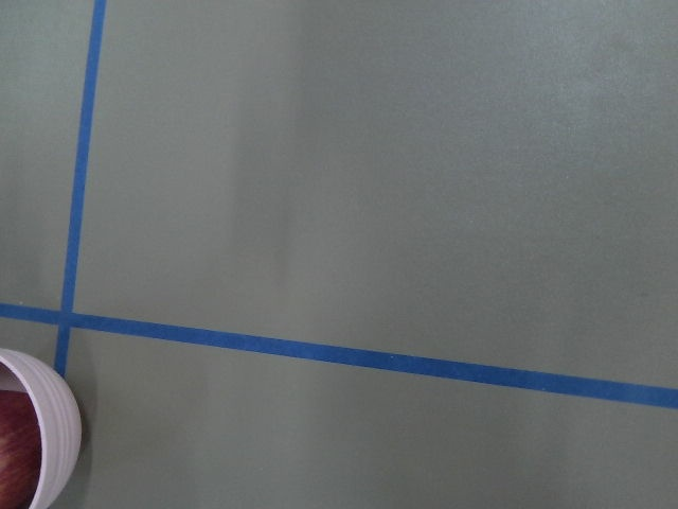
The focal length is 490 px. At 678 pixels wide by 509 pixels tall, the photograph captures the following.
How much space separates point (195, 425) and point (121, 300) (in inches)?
3.89

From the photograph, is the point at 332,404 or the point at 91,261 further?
the point at 91,261

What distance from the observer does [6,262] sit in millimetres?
360

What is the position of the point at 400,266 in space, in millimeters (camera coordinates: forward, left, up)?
(291, -37, -8)

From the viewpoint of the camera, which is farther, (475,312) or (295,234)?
(295,234)

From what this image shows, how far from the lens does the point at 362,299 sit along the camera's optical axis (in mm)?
295

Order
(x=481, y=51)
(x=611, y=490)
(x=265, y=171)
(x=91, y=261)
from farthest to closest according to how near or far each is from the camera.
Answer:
(x=91, y=261) → (x=265, y=171) → (x=481, y=51) → (x=611, y=490)

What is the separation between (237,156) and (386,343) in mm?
153

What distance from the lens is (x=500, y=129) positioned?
0.925 feet

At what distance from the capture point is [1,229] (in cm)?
36.3

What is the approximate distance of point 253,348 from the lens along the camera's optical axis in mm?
310

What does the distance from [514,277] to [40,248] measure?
1.066 ft

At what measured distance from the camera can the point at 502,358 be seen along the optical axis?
0.899 ft

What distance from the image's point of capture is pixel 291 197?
0.310 meters

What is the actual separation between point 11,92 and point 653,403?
0.474 m

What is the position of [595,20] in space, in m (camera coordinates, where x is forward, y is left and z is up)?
(0.273, -0.144, 0.130)

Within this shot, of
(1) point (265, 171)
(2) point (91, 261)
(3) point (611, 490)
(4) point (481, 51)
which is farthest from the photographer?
(2) point (91, 261)

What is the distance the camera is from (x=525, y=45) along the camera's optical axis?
28.1cm

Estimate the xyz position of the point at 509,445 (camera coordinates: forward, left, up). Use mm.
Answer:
(271, -94, -107)

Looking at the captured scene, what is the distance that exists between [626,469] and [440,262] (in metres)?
0.145

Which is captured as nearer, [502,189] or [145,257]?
[502,189]

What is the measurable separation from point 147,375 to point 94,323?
0.179 ft

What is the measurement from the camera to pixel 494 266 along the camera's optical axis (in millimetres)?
278
